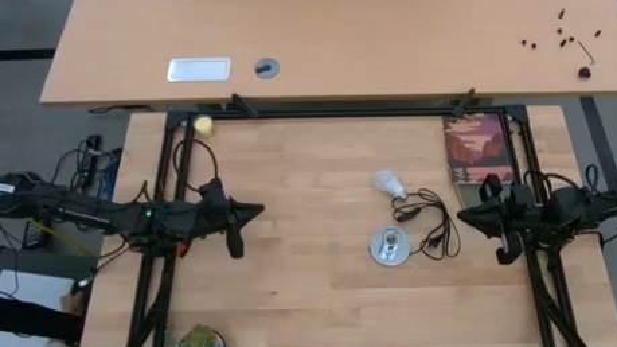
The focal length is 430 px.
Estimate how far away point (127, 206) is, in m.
0.85
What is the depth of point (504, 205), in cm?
85.7
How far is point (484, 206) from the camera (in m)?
0.85
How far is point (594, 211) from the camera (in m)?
0.86
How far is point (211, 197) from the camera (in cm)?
85.7
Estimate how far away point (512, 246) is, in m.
0.77
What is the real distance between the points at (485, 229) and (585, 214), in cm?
20.2
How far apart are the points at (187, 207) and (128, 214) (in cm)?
13.3
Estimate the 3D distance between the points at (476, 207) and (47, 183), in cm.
81.6
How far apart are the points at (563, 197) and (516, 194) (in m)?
0.08
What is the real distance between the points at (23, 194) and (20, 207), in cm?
3.9
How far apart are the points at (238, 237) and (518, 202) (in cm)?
54.4
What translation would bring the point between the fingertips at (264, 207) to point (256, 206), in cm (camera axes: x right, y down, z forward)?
-1.6, -0.4, -1.2
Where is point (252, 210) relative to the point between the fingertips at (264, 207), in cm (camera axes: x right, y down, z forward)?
-2.2, 0.4, -2.3
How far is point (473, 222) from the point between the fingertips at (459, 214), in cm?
3.2
